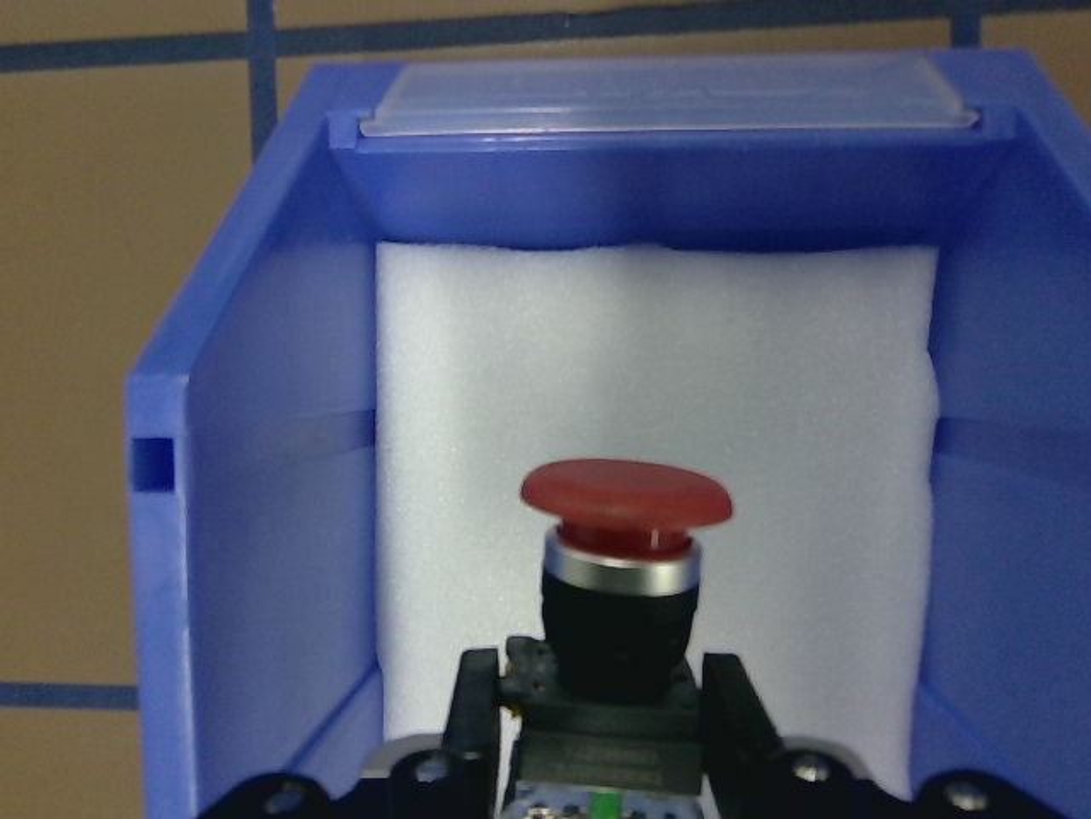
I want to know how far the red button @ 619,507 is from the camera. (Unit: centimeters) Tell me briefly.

The red button @ 619,507 lies at roughly 14.6 centimeters from the camera.

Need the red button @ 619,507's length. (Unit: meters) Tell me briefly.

Measured end to end, the red button @ 619,507 is approximately 0.040 meters.

